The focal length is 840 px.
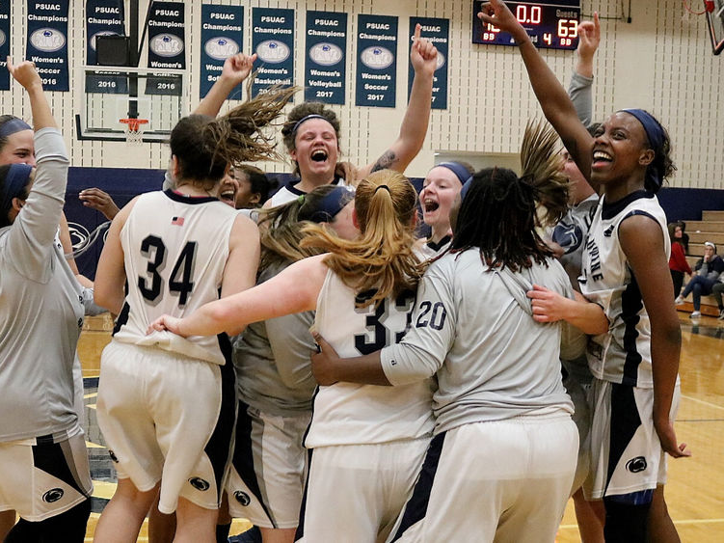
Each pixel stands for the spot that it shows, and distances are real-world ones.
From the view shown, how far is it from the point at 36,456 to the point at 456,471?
1.48 meters

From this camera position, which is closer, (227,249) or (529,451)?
(529,451)

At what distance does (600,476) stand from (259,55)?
41.5 ft

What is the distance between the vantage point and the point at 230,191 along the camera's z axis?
136 inches

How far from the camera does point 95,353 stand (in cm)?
864

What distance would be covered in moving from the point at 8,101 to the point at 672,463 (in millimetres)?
12198

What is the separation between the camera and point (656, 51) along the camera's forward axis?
16.0m

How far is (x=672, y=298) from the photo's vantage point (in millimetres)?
2613

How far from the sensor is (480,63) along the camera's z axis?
1536 cm

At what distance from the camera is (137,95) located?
10433 mm

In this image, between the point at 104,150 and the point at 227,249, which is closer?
the point at 227,249

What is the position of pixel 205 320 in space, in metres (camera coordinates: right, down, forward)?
(-0.46, 0.15, 2.49)

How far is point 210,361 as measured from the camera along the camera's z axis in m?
2.70

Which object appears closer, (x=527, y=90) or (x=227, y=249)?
(x=227, y=249)

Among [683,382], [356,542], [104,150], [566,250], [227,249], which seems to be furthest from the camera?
[104,150]

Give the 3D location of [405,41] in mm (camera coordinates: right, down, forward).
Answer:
(775, -4105, 15038)

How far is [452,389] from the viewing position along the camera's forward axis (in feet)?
7.79

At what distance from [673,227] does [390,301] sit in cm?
1275

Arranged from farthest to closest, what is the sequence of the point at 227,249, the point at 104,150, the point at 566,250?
1. the point at 104,150
2. the point at 566,250
3. the point at 227,249

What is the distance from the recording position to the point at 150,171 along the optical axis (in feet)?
47.2

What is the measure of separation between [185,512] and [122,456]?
0.93 ft

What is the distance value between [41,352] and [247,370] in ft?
2.32

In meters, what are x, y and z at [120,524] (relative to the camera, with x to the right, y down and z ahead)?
(-0.80, 0.83, 2.75)
